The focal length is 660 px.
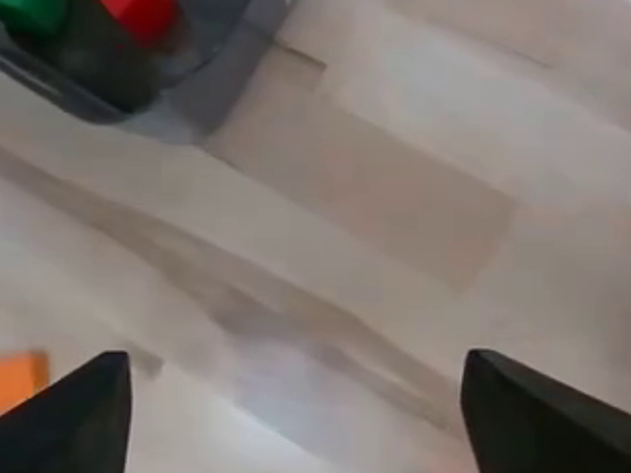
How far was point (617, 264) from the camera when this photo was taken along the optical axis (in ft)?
0.87

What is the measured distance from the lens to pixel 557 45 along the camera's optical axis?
27.4 centimetres

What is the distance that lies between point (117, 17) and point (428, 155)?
0.447ft

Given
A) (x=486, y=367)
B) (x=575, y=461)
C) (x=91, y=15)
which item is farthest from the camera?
(x=91, y=15)

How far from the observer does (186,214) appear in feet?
0.93

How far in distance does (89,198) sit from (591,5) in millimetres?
223

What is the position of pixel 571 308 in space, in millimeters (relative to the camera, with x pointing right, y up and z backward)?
(100, -29, -266)

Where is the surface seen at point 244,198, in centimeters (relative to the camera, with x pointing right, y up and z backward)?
(-3.1, 1.6, -28.2)

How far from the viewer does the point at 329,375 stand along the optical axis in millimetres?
273

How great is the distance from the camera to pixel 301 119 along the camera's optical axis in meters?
0.28

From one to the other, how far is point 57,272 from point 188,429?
9.3cm

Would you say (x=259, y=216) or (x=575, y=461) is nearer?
(x=575, y=461)

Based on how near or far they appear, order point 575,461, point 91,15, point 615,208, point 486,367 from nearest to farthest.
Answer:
point 575,461, point 486,367, point 615,208, point 91,15

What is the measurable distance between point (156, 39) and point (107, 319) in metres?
0.13

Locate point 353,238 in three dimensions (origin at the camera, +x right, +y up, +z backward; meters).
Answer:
(0.015, -0.001, -0.276)

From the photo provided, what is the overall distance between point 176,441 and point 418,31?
202 mm

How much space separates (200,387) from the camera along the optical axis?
0.912 ft

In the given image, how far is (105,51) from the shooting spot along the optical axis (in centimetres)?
29.2

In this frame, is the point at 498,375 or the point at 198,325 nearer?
the point at 498,375

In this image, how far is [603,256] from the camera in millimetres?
266

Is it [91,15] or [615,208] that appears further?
[91,15]

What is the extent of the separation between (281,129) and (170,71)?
57mm

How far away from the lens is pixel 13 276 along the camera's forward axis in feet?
0.95
